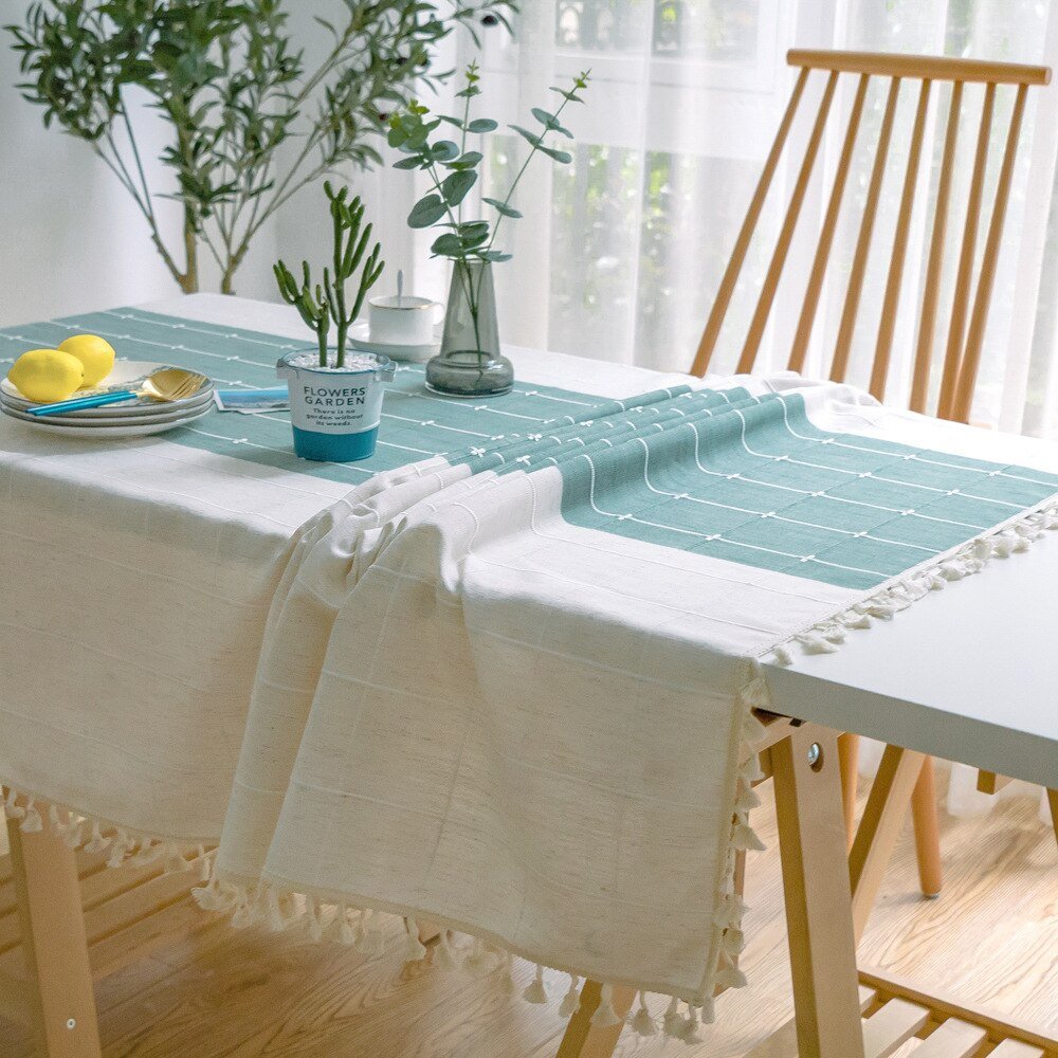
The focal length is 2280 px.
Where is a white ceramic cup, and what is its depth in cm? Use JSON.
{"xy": [401, 320], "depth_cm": 263.1}
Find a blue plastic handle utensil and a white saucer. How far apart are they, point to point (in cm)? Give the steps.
Blue plastic handle utensil: pixel (149, 386), depth ≈ 235.0 cm
White saucer: pixel (394, 349), depth ≈ 263.1 cm
Gap across the image ≈ 24.3 cm
Depth gap = 263.1 − 235.0 = 28.1 cm
Distance = √(gap across the image² + depth gap²) = √(24.3² + 28.1²) = 37.1 cm
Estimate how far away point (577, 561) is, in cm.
198.4
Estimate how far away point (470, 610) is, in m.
1.885
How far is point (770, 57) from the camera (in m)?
3.448
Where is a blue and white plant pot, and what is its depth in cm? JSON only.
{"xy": [335, 405], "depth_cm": 221.1}
